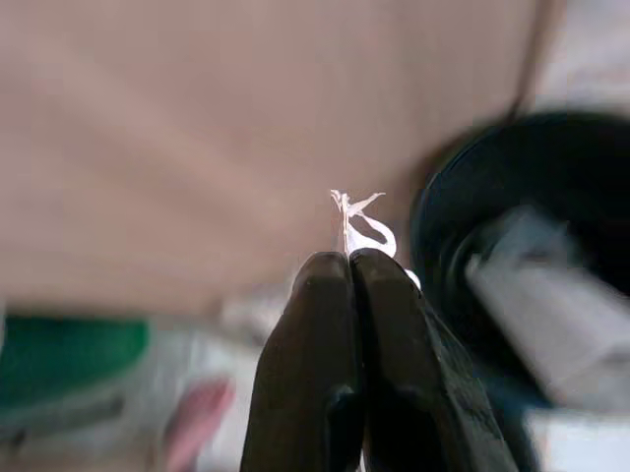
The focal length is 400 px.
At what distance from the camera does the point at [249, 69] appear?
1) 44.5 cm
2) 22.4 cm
2
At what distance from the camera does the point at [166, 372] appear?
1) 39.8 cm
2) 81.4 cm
2
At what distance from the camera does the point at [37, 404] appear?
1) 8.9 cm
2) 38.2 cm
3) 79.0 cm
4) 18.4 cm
3
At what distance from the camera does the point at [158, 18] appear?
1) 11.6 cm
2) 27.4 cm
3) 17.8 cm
3
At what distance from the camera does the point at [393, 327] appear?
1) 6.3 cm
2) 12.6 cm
1
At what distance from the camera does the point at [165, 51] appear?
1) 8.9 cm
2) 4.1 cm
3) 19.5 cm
3
